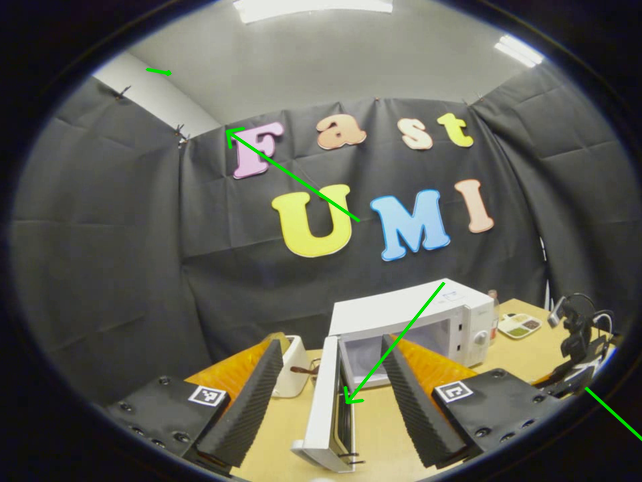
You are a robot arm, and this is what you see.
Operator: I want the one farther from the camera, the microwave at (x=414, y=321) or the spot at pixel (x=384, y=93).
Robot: spot at pixel (x=384, y=93)
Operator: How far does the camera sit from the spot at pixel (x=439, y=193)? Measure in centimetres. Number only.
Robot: 93.0
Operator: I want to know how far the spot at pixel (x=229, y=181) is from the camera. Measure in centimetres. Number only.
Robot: 96.4
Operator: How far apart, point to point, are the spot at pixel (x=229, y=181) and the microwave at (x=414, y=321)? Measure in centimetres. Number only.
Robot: 102.5
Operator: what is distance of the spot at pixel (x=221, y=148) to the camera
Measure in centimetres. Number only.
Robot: 99.5
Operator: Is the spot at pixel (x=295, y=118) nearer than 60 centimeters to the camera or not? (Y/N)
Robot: N
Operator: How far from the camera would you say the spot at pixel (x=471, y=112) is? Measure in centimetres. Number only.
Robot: 96.2
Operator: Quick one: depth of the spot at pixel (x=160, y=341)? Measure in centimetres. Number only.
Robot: 57.2
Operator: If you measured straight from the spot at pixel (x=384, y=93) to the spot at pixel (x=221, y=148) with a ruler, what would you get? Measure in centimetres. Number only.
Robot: 192.7
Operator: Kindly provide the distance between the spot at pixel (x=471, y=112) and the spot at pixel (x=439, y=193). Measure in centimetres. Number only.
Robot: 91.3
